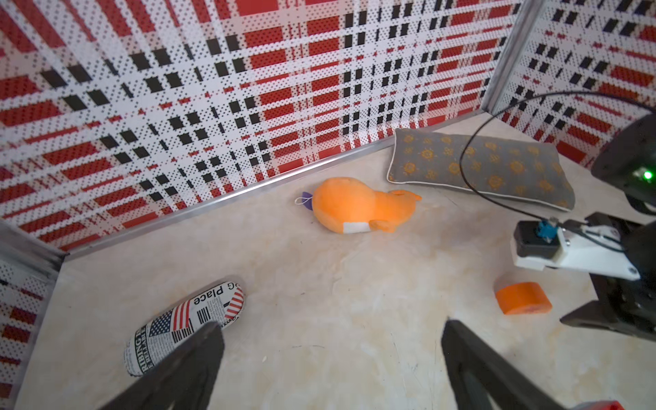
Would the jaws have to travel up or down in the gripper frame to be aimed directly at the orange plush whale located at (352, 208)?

It's down in the gripper's frame.

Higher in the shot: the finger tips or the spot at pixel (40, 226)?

In the shot, the spot at pixel (40, 226) appears higher than the finger tips.

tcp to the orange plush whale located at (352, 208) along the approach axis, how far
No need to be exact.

29cm in the pointing direction.

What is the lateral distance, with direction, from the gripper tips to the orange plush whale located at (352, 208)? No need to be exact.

It's 4cm to the right.

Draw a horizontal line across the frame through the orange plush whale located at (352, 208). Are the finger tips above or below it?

In the frame, the finger tips are below the orange plush whale located at (352, 208).

